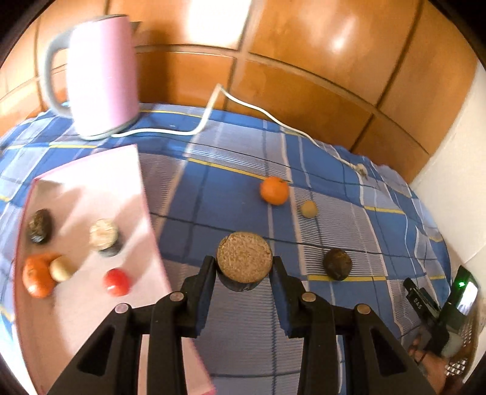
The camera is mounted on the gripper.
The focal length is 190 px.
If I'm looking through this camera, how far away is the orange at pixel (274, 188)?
24cm
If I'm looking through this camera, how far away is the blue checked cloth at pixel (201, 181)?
25cm
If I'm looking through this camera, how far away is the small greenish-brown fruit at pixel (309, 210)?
25cm
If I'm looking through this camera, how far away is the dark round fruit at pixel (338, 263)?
20cm
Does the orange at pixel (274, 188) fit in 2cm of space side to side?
No
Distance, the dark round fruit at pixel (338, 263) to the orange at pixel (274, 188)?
12cm
